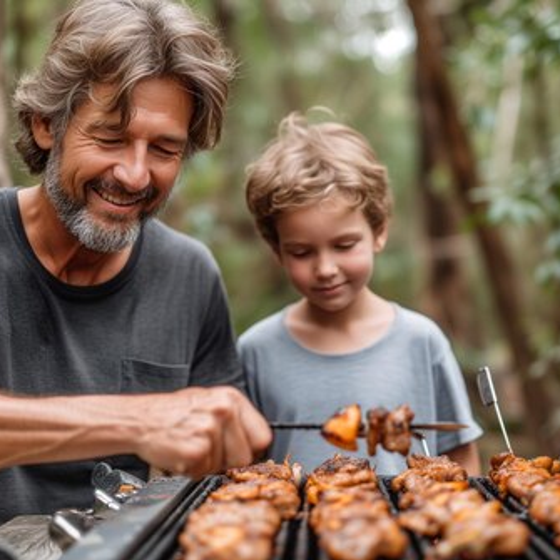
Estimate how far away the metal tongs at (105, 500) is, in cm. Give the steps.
Edges: (53, 542), (126, 471)
Actual size ≈ 29.0 cm
Size in pixels = √((126 − 53)² + (542 − 471)²) = 102 px
Focal length ≈ 850 px
Distance from the camera = focal length × actual size / size in pixels = 850 × 29.0 / 102 = 241.7 cm
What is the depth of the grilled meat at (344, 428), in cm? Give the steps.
Edges: (353, 404), (353, 452)
Actual size ≈ 13.7 cm
Size in pixels = 452 − 404 = 48 px
Distance from the camera = focal length × actual size / size in pixels = 850 × 13.7 / 48 = 242.6 cm
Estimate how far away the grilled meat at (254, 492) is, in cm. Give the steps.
Edges: (212, 491), (298, 511)
Actual size ≈ 23.9 cm
Size in pixels = √((298 − 212)² + (511 − 491)²) = 88 px
Distance from the camera = focal length × actual size / size in pixels = 850 × 23.9 / 88 = 230.9 cm
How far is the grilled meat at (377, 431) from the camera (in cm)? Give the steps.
Edges: (378, 407), (372, 456)
Actual size ≈ 14.4 cm
Size in pixels = √((378 − 372)² + (456 − 407)²) = 49 px
Distance from the camera = focal length × actual size / size in pixels = 850 × 14.4 / 49 = 249.8 cm
